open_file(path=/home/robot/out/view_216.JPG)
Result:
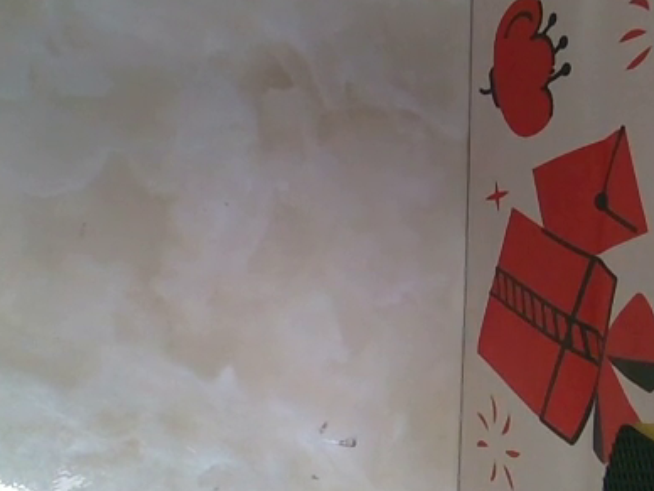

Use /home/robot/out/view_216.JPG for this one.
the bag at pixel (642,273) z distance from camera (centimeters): 14.7
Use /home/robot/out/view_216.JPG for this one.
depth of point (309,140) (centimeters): 18.6
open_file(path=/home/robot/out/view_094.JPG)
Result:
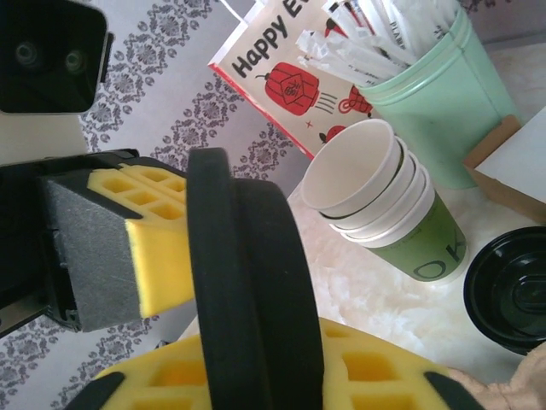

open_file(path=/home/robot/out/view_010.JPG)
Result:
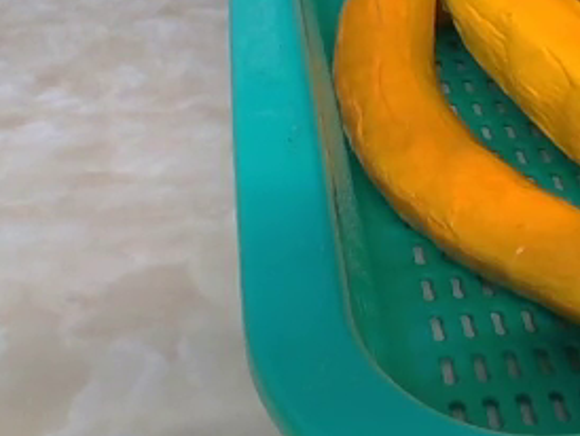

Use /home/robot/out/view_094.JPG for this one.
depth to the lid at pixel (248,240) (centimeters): 6.7
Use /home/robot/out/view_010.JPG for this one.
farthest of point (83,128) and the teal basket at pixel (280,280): point (83,128)
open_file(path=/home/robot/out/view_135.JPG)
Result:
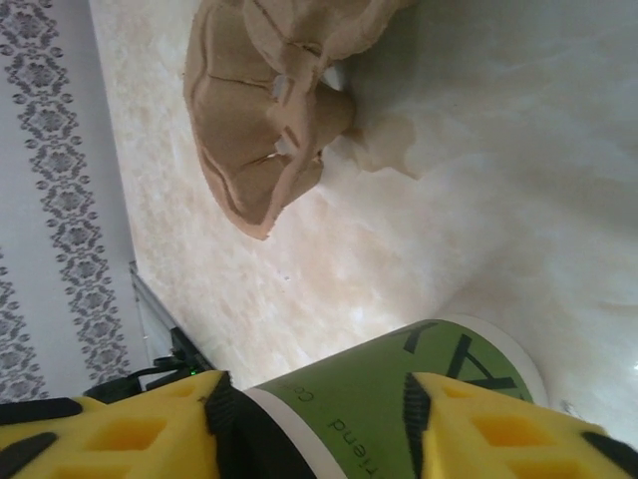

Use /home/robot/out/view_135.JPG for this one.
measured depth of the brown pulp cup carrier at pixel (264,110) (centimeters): 23.3
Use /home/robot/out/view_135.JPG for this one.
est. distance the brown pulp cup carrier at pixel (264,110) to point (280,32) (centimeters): 9.0
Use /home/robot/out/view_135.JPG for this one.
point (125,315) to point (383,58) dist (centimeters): 70.3
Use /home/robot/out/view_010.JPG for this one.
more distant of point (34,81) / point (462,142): point (34,81)
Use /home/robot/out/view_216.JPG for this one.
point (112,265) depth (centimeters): 16.9
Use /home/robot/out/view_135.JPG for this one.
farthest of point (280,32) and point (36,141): point (36,141)
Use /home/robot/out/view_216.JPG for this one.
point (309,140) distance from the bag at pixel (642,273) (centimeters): 9.0
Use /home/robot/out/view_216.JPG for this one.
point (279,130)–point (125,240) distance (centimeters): 5.1
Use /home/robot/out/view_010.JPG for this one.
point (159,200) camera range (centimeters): 28.2
